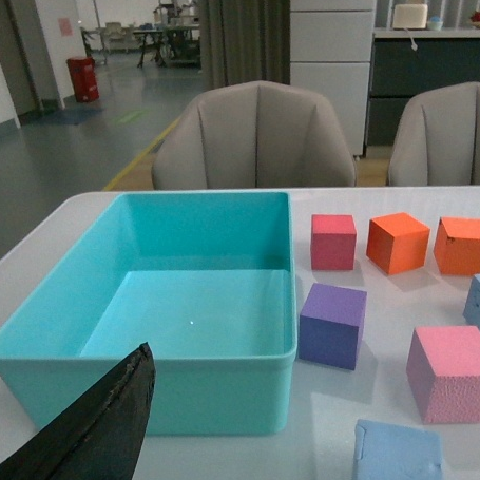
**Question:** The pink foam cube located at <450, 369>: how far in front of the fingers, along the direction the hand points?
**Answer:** roughly 17.2cm

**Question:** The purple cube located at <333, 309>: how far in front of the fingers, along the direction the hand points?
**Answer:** roughly 25.1cm

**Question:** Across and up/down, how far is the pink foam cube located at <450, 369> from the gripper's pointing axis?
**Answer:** right 13.5cm, then down 18.6cm

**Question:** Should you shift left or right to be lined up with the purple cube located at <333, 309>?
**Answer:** right

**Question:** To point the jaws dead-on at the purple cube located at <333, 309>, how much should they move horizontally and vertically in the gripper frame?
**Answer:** right 4.8cm, then down 18.5cm

